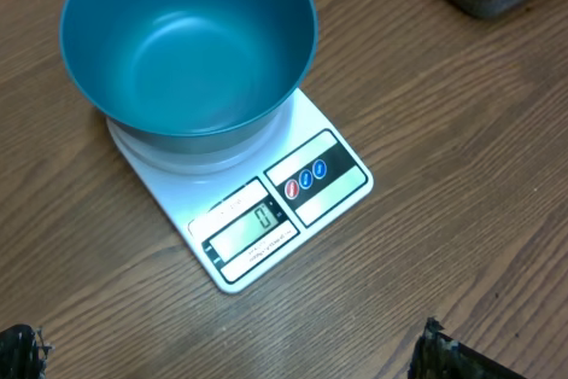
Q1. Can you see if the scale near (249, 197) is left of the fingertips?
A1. no

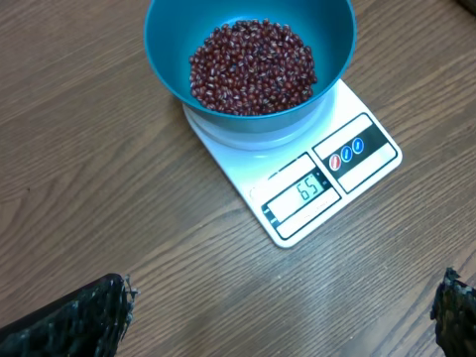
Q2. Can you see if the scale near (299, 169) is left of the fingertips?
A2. no

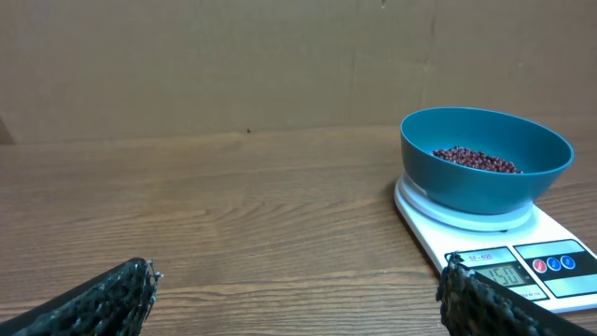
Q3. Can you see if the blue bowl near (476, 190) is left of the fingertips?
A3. no

